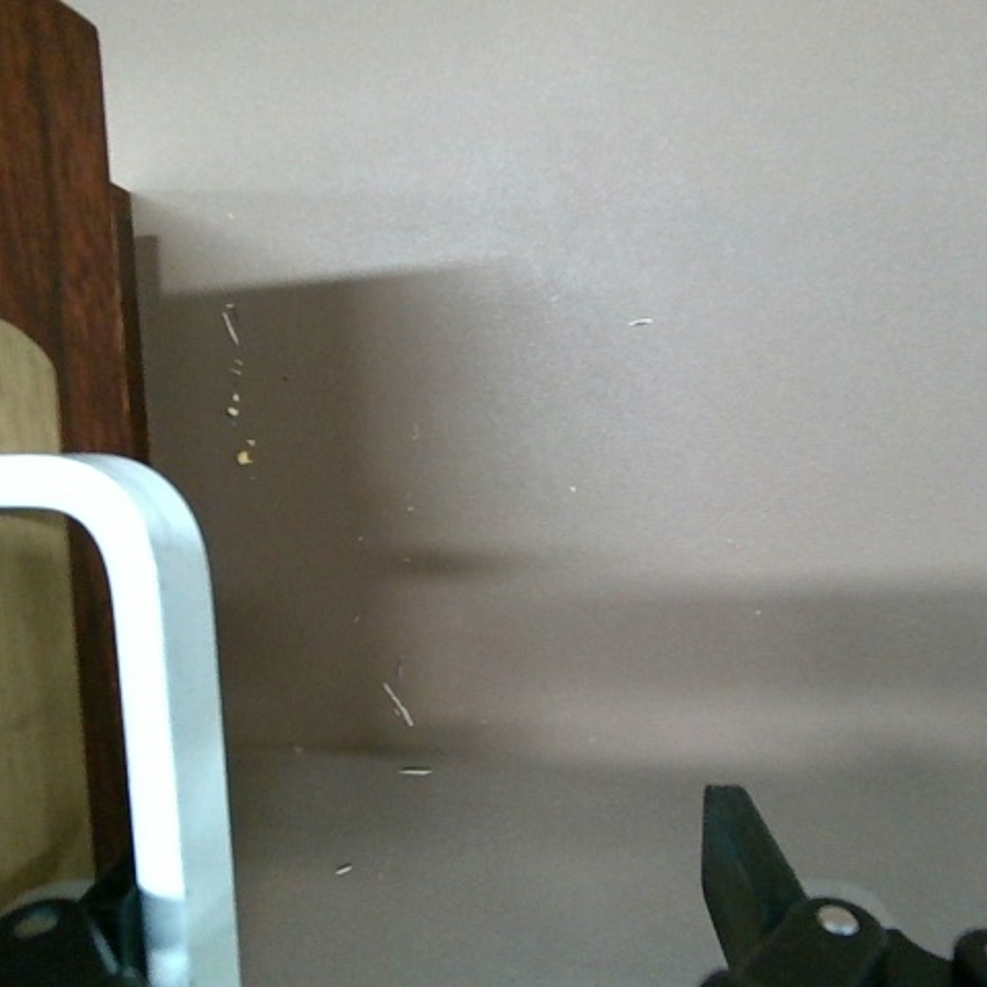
<question>Is the white handle left or right of the gripper, and by how much? A rough figure will do. Spell it out.</question>
<answer>left four centimetres</answer>
<question>How much up or down, in end-effector terms, separates the jaws' aim from the white handle? A rough figure will do. Spell it out.</question>
<answer>up six centimetres</answer>
